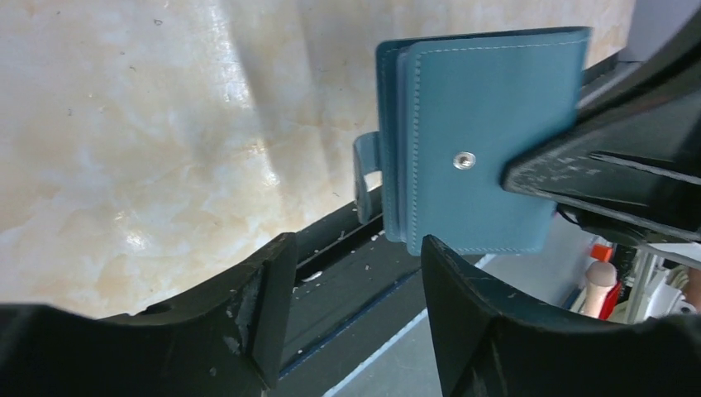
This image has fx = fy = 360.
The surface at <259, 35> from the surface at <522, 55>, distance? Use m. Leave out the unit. 0.13
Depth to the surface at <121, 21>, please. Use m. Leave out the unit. 0.15
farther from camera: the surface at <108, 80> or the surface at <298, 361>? surface at <298, 361>
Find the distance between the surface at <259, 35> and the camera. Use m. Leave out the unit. 0.18
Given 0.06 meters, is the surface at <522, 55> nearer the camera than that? no
